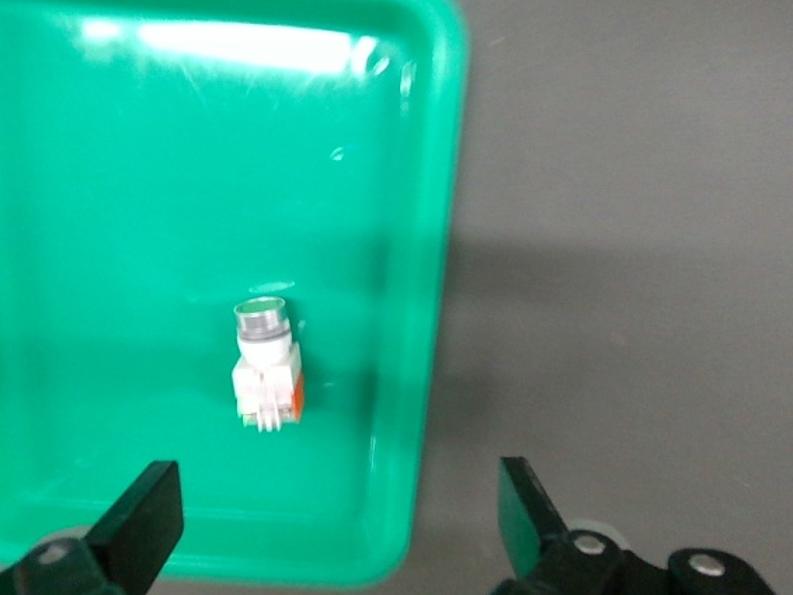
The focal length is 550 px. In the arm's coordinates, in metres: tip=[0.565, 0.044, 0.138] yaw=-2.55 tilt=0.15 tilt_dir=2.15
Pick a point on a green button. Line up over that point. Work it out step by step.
Green button: at (267, 364)
Spot straight below the gripper: (358, 336)
Gap right in the image ≈ -0.045 m
Gap up in the image ≈ -0.003 m
Image right, in the arm's axes = (cos(yaw), sin(yaw)) = (cos(-2.55), sin(-2.55)) = (-0.830, -0.558)
Image up, in the arm's axes = (-sin(yaw), cos(yaw)) = (0.558, -0.830)
Move = gap right * image right + gap up * image up = -0.045 * (-0.830, -0.558) + (-0.003) * (0.558, -0.830) = (0.036, 0.028) m
New position = tip + move = (0.565, 0.044) + (0.036, 0.028) = (0.601, 0.072) m
Distance to move = sqrt(0.036^2 + 0.028^2) = 0.046 m
Lined up before the move (within 0.02 m)? 0.046 >= 0.02, so no
